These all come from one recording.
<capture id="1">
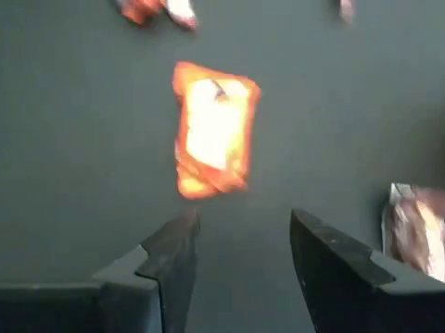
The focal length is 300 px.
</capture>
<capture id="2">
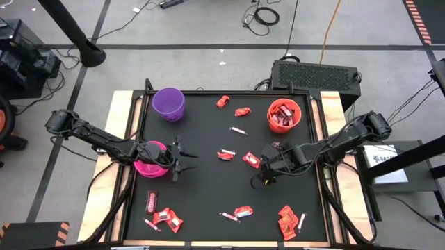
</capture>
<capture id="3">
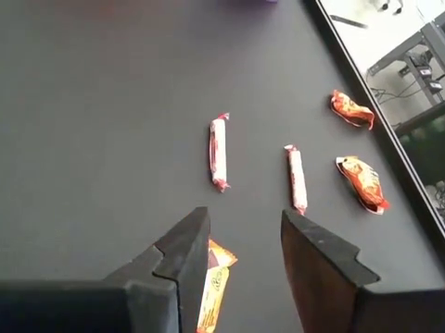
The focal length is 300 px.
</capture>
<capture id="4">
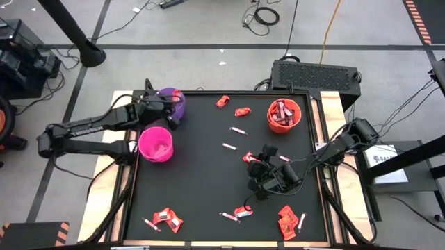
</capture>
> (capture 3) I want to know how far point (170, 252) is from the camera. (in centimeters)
approximately 7.1 cm
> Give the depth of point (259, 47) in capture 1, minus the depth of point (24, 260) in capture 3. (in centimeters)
3.5 cm
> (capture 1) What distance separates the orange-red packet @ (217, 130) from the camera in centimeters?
approximately 18.0 cm
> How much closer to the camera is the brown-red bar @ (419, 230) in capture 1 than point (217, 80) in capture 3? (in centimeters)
14.7 cm
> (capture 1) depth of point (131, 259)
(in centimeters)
approximately 6.8 cm
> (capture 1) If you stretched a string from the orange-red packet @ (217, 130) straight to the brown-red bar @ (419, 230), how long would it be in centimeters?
approximately 13.6 cm
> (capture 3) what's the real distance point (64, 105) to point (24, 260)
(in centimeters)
approximately 11.5 cm
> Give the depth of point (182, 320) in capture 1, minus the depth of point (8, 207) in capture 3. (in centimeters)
-10.2 cm
